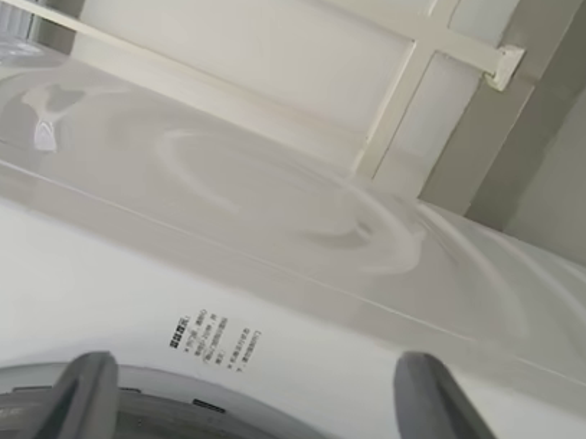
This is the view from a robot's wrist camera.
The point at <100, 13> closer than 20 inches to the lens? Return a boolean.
False
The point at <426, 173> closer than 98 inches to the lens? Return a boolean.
True
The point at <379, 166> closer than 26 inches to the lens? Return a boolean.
False
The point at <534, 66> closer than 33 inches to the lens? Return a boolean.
False
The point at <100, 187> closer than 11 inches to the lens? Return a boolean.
False
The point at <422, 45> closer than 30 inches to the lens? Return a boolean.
False
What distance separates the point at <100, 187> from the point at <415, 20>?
33.2 inches
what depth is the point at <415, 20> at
45.2 inches
